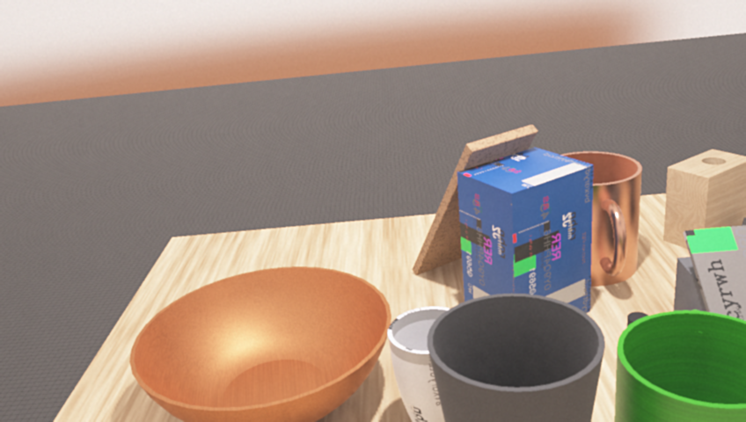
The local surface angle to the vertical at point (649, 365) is 0°.
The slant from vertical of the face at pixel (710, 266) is 53°.
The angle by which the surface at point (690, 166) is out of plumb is 90°.
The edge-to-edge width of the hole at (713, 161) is 2.1 cm.
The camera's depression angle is 23°.
